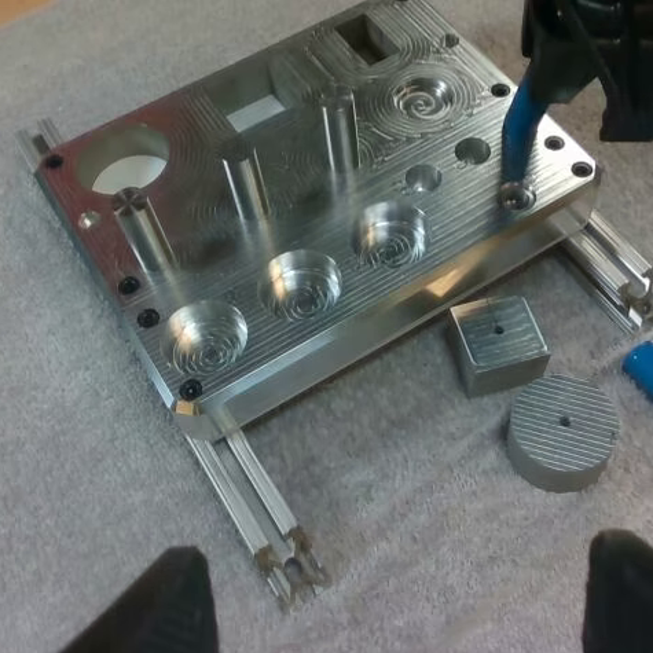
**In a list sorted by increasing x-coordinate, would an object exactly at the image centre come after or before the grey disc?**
before

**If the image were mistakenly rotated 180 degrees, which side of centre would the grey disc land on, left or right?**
left

